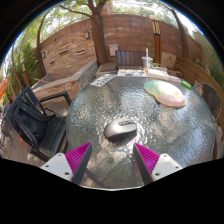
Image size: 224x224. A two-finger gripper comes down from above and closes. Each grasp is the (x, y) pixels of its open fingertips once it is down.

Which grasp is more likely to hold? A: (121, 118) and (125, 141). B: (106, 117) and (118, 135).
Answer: A

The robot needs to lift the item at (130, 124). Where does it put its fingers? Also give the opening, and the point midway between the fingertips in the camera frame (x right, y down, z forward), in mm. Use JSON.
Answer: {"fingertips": [[109, 121], [123, 145]], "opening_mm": 89, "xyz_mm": [10, 57, 237]}

